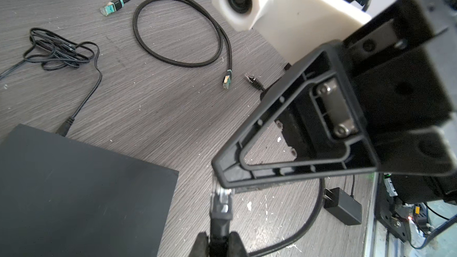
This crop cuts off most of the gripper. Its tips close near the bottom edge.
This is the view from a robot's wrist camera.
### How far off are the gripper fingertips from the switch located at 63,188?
The gap is 153mm.

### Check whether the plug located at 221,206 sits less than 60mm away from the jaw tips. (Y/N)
Y

